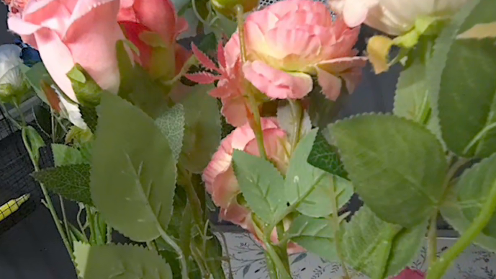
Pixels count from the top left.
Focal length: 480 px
Q: After turning this image a quarter turn clockwise, is the bright pink rose at x=65, y=24 above or below the green leaf at x=391, y=150?
A: Above
Q: If the green leaf at x=391, y=150 is dragged toward the bright pink rose at x=65, y=24, which side of the green leaf at x=391, y=150 leads, right or left?
A: Left
